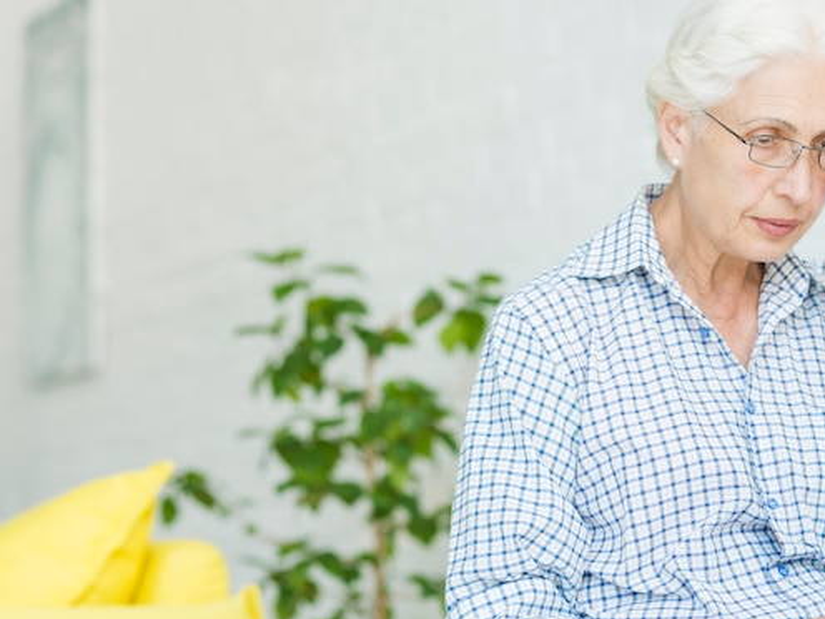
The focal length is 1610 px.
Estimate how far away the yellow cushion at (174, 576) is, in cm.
223.6
